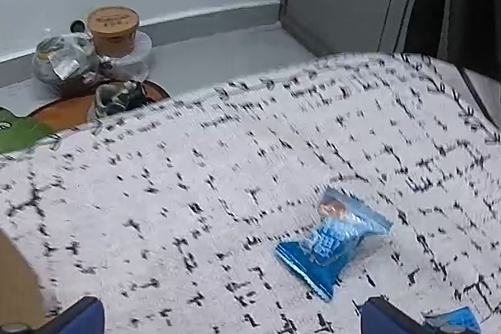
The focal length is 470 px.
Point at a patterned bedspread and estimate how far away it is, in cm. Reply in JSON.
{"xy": [162, 212], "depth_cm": 30.8}
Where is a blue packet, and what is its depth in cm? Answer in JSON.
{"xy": [317, 258], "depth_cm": 26.9}
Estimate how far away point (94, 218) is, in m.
0.304
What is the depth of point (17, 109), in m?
1.142
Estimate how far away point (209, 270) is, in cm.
28.3
